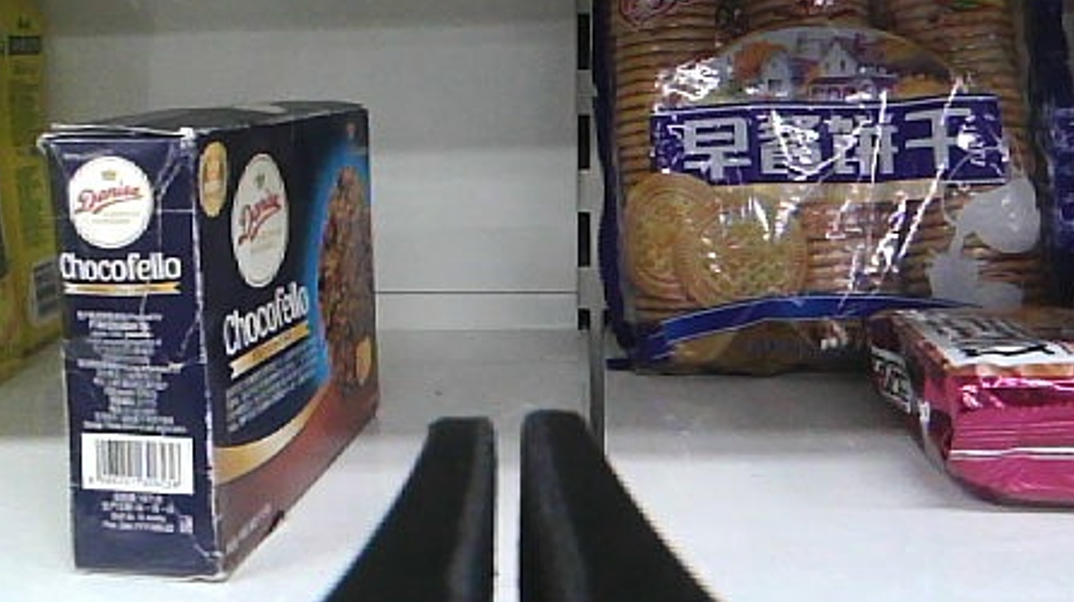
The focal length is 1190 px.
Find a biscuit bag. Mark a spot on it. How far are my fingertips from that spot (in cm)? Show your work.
Where the fingertips would meet: pixel (500, 507), depth ≈ 12.0 cm
Biscuit bag: pixel (819, 160), depth ≈ 48.3 cm
Ahead = object depth - fingertip depth = 48.3 - 12.0 = 36.3 cm
Right of the fingertips ≈ 13.0 cm
Down from the fingertips ≈ -5.0 cm
Total distance = sqrt(ahead^2 + right^2 + down^2) = sqrt(36.3^2 + 13.0^2 + (-5.0)^2) = 38.9 cm
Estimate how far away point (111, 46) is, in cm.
59.9
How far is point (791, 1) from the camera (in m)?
0.497
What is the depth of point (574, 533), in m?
0.091
